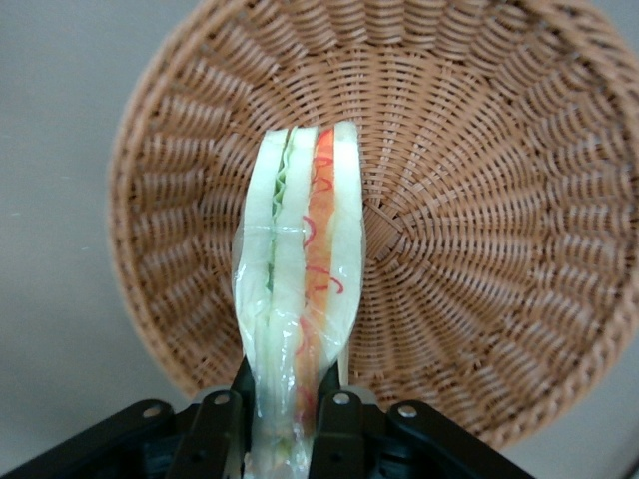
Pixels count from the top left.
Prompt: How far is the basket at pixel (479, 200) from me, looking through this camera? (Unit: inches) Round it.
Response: about 9 inches

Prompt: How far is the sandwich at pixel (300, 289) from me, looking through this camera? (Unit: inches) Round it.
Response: about 6 inches

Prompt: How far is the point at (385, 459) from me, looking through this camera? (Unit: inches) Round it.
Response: about 4 inches

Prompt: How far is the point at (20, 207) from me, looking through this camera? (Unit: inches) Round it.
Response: about 11 inches

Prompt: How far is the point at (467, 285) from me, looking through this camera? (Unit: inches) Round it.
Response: about 10 inches

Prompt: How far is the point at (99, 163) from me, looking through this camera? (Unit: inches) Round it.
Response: about 10 inches

